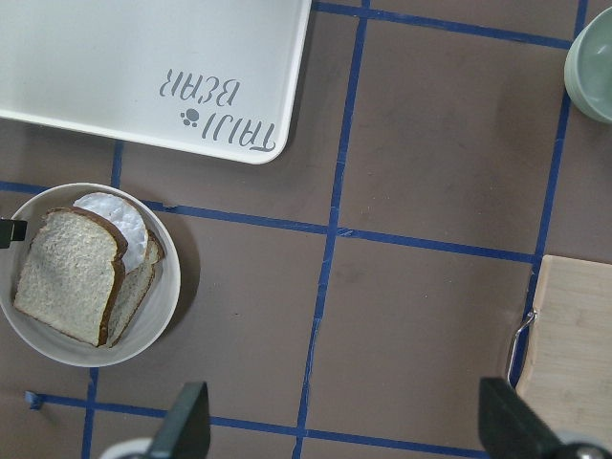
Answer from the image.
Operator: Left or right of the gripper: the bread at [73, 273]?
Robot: Should be left.
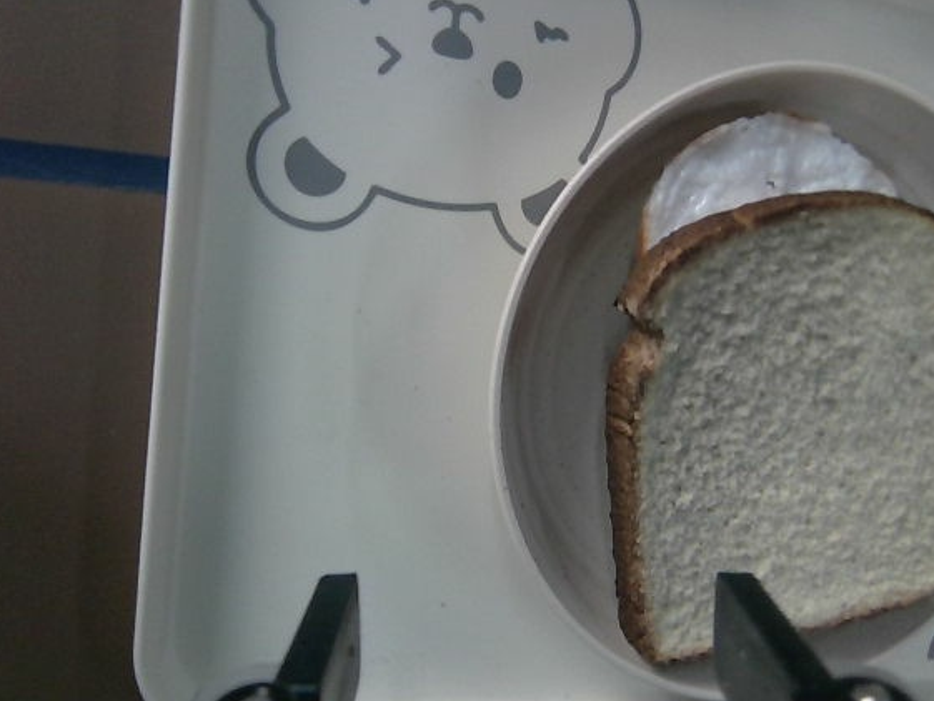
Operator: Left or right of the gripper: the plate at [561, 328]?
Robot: Should be right.
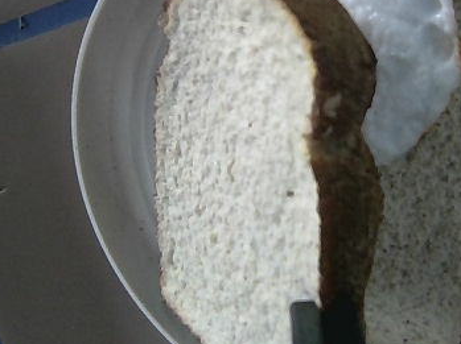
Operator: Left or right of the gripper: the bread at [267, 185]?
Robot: Should be left.
